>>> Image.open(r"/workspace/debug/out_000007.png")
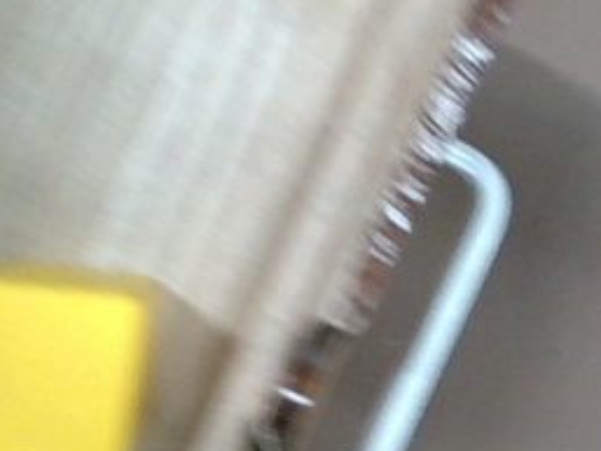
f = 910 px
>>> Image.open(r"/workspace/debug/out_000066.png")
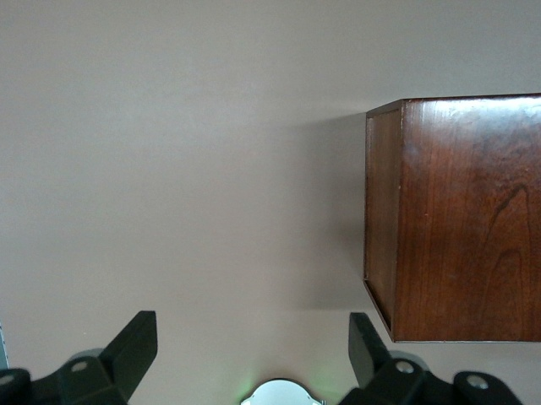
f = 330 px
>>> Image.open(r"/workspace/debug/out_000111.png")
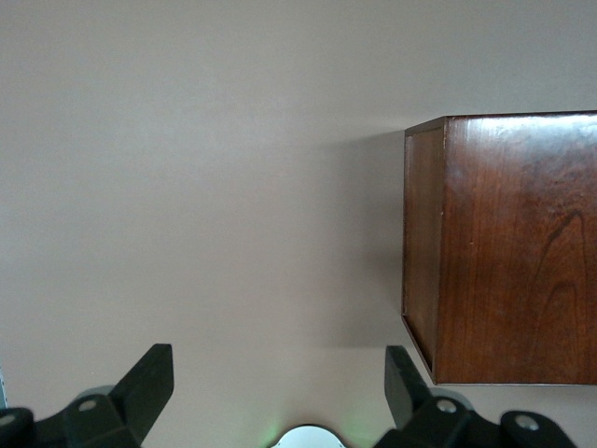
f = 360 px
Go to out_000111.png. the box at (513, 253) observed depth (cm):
44
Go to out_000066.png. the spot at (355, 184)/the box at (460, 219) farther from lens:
spot at (355, 184)
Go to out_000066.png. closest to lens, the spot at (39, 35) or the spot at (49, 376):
spot at (49, 376)
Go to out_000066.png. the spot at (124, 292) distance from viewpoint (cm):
72
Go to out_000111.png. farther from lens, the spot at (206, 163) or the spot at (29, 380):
spot at (29, 380)
